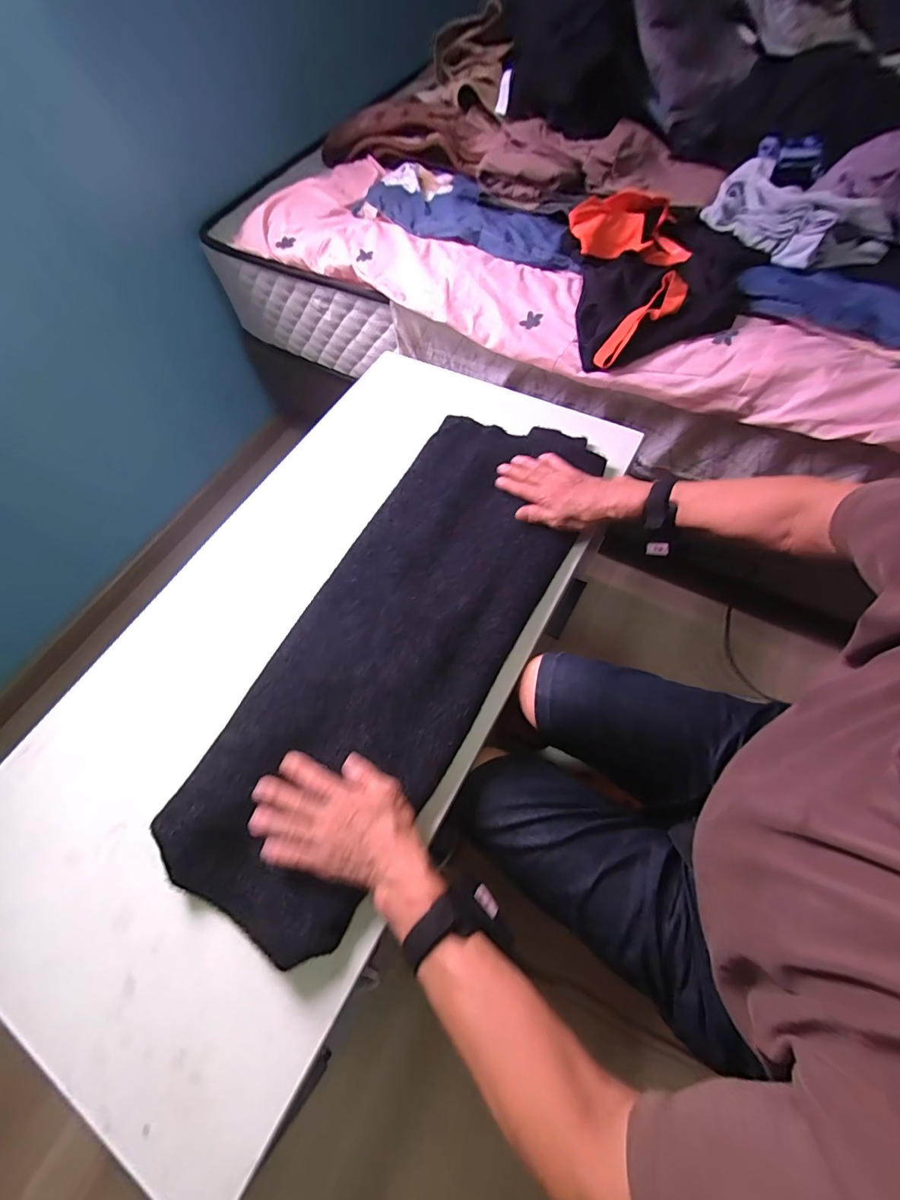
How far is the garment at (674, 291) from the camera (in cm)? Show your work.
Endpoints: (581, 258), (759, 258)
Real size ≈ 27.3 cm
Apparent size = 759 − 581 = 178 px
Focal length ≈ 450 px
Depth = focal length × real size / apparent size = 450 × 27.3 / 178 = 69.0 cm
